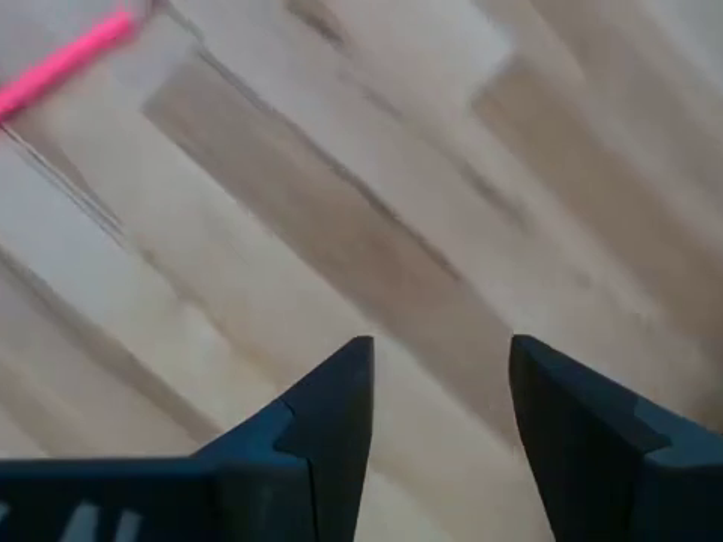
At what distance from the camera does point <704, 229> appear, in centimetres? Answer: 21.1 centimetres
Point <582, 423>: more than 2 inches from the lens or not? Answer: Yep
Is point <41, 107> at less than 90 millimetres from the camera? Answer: Nope
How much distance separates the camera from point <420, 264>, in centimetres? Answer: 22.1 centimetres
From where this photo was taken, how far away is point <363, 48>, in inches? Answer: 8.3 inches
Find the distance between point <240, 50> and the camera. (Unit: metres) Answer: 0.213 metres
